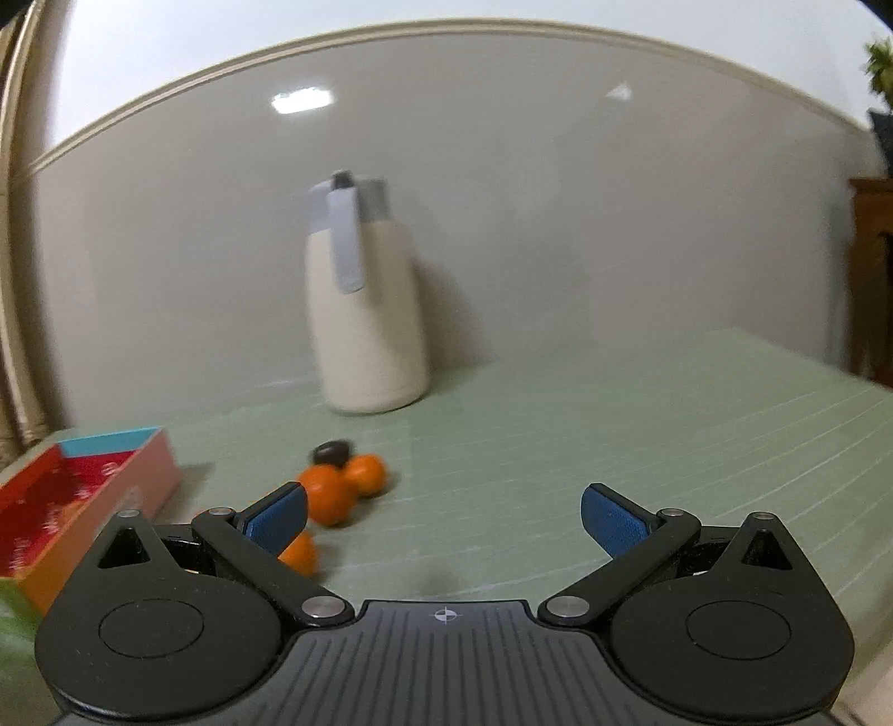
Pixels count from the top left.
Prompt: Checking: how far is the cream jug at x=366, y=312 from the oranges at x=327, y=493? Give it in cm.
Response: Close to 22.1 cm.

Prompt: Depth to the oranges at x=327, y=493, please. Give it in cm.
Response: Estimated at 25.4 cm.

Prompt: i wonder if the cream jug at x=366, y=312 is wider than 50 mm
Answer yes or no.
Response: yes

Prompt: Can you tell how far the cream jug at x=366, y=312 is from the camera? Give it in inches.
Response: I'd say 16.6 in.

